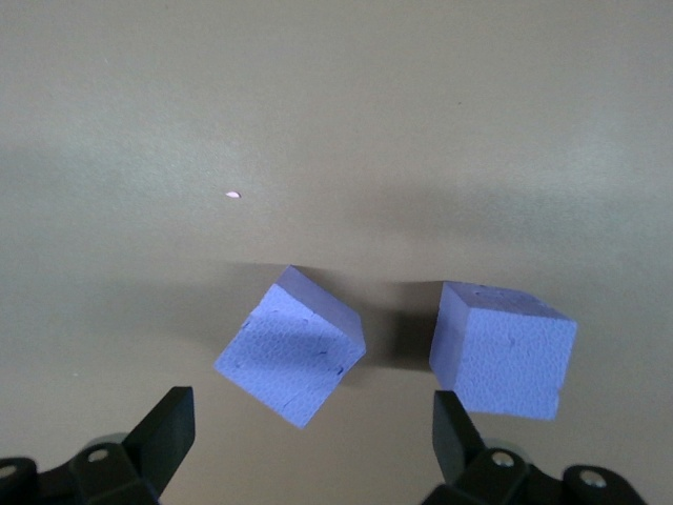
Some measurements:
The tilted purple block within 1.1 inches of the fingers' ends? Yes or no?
no
